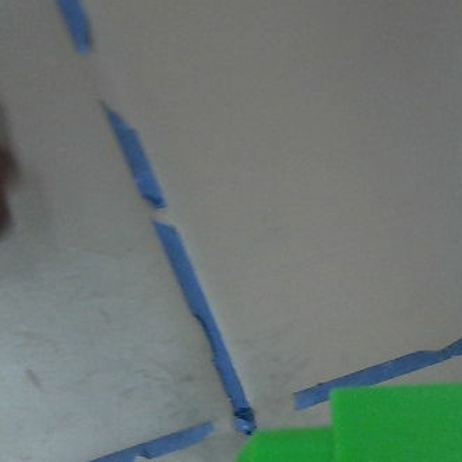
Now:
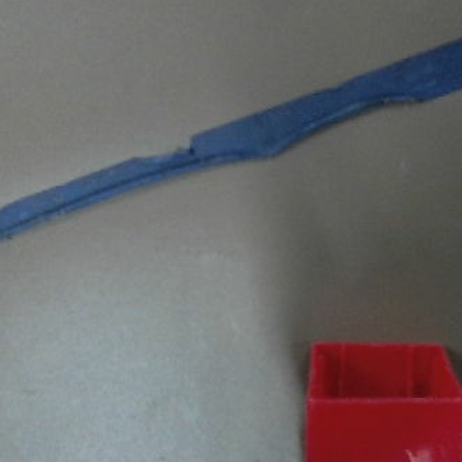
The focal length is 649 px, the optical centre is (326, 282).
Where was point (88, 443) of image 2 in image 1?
out of view
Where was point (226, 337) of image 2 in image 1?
out of view
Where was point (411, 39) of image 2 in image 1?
out of view
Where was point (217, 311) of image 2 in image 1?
out of view
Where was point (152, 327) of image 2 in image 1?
out of view
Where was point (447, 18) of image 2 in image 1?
out of view
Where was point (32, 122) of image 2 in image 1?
out of view
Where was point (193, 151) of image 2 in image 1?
out of view
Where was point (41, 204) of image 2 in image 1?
out of view
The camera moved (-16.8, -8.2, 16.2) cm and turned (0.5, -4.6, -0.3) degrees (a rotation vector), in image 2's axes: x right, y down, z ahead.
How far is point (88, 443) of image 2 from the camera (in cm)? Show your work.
Match in image 1: out of view, so can't triangulate
Depth by eye ≈ 16.3 cm
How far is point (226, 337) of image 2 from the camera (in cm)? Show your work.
Match in image 1: out of view, so can't triangulate
Depth by eye ≈ 15.6 cm
